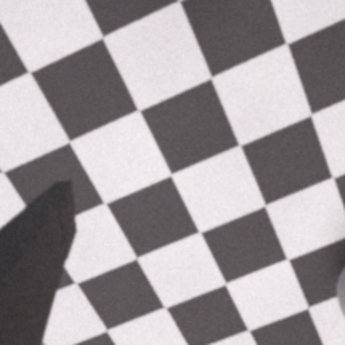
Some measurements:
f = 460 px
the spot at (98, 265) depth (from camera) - 21.7 cm
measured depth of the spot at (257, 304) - 23.1 cm
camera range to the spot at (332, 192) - 20.7 cm
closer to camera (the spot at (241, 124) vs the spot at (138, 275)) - the spot at (241, 124)
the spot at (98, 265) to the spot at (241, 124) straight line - 9.4 cm
